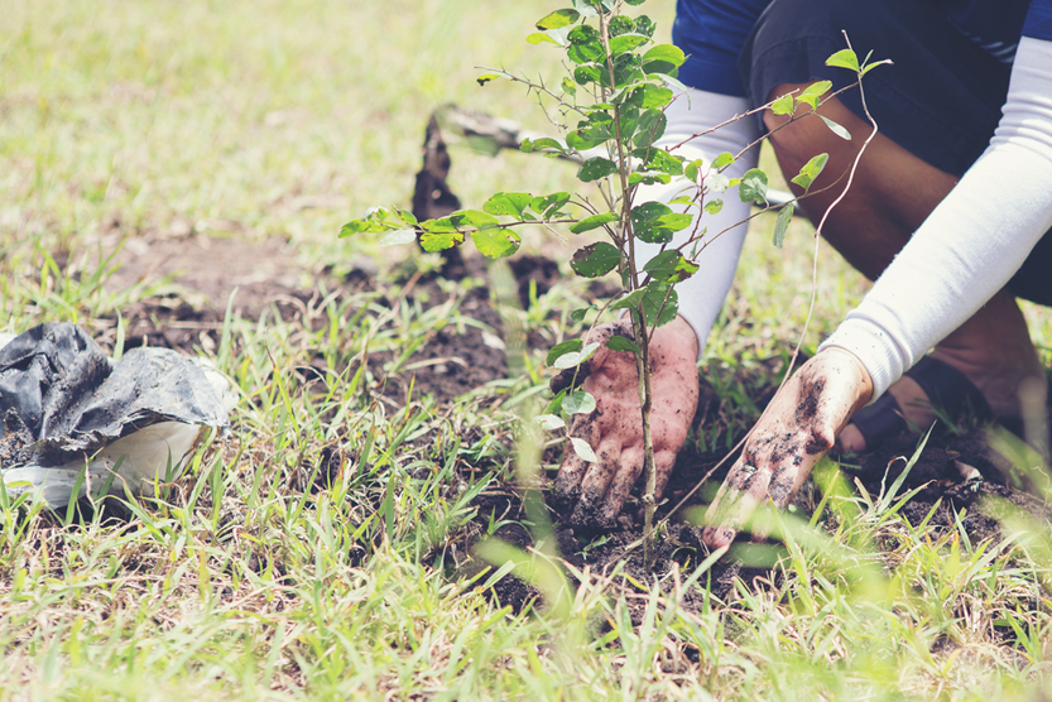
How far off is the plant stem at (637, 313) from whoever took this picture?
68.3 cm.

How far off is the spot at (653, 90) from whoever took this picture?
58.5 cm.

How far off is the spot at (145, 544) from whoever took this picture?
70.6 cm.

